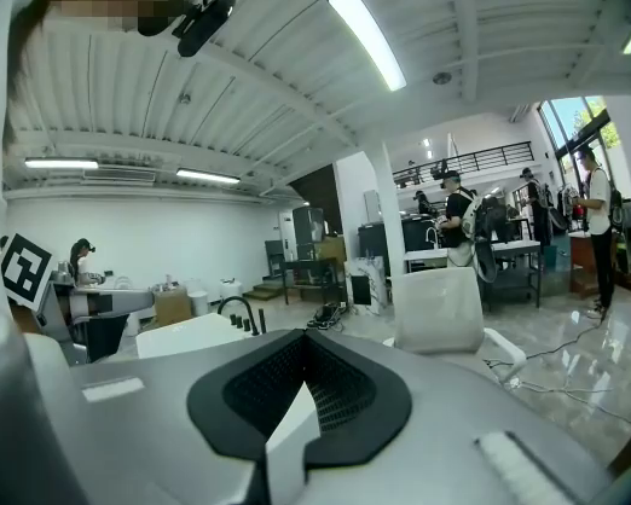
The point at (297, 239) and the white chair at (440, 307) are 3.36 m apart.
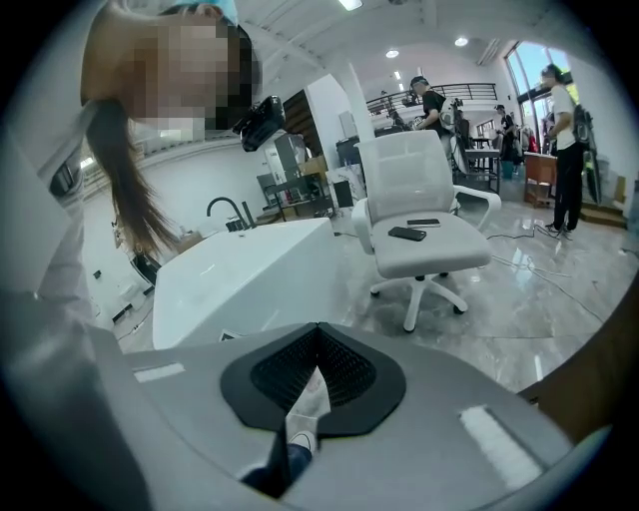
The bathtub at (240, 268) and the white office chair at (419, 235) are 0.65 m apart.
